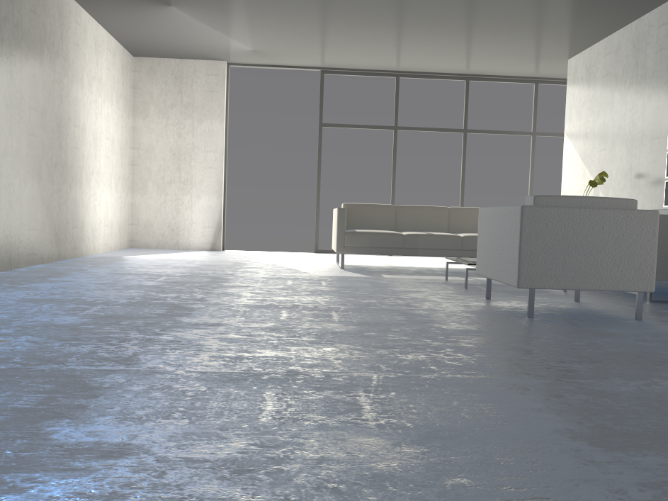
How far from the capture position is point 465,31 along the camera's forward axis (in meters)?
6.63

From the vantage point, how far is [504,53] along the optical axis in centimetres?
744

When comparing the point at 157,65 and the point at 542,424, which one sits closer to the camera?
the point at 542,424

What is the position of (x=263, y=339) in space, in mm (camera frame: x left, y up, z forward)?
(279, -355, 2498)

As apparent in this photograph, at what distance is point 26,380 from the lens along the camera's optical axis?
1.79 m

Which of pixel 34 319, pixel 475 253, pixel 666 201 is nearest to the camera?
pixel 34 319

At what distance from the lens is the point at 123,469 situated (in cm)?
120

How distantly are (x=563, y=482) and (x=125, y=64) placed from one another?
7799 mm

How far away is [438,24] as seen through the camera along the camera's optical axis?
21.1 ft

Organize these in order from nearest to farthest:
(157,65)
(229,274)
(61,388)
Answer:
(61,388)
(229,274)
(157,65)

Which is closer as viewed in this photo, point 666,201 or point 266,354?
point 266,354

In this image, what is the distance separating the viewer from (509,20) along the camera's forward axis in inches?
245

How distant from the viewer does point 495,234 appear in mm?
3722

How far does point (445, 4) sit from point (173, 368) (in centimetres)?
492

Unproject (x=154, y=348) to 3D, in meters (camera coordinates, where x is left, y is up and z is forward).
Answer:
(0.65, -0.35, 2.27)

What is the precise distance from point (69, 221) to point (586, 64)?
5.82m

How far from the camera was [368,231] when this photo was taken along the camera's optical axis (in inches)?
240

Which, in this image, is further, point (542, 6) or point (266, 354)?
point (542, 6)

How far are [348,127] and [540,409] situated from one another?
718cm

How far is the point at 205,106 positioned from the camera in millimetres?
8261

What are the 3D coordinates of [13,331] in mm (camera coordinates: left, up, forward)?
(1266, -322, 2475)

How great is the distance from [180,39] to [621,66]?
4801 millimetres

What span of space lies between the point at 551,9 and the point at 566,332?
4.06 m
